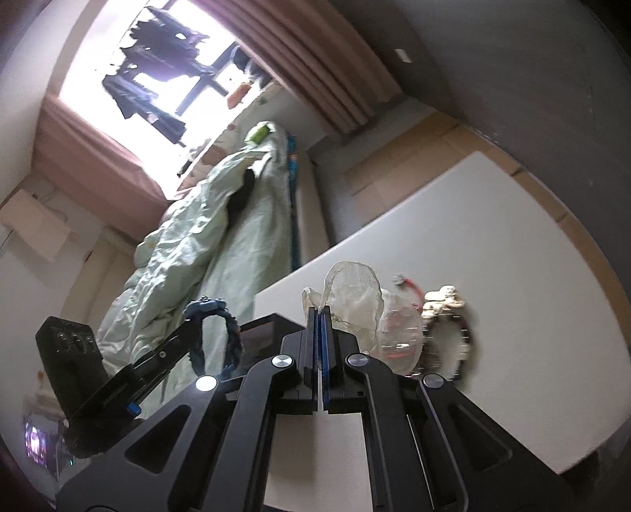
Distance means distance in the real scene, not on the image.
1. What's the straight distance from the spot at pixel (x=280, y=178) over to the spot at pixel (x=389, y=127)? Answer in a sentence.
The actual distance between the spot at pixel (x=280, y=178) and the spot at pixel (x=389, y=127) is close to 83.8 centimetres.
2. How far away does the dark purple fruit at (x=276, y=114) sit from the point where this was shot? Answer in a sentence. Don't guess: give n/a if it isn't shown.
n/a
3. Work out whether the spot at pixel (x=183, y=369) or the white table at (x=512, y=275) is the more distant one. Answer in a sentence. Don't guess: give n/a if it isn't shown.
From the camera's viewpoint, the farther of the spot at pixel (x=183, y=369) and the white table at (x=512, y=275) is the spot at pixel (x=183, y=369).
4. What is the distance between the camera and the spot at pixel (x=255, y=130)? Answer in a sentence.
From the lens, the spot at pixel (x=255, y=130) is about 116.8 centimetres away.
